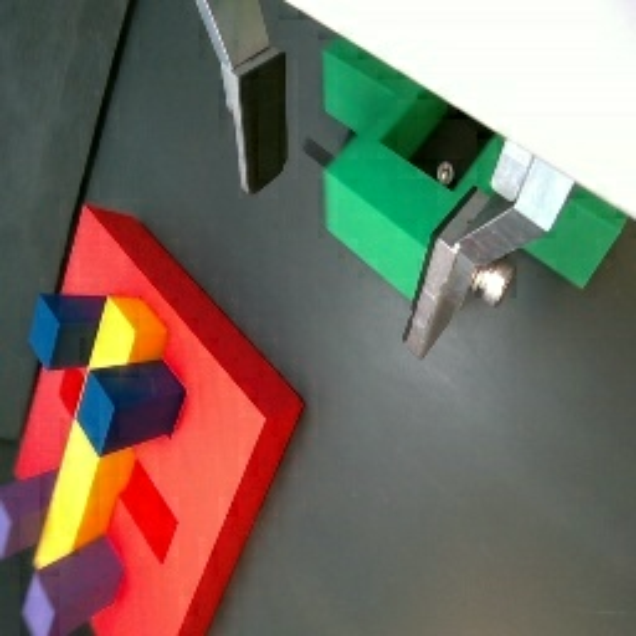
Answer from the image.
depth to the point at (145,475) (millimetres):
344
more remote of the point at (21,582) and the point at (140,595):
point at (21,582)
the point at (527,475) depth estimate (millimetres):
225
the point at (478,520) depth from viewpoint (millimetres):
238
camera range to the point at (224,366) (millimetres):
268
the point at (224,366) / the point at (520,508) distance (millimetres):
196
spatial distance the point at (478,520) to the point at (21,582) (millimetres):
448
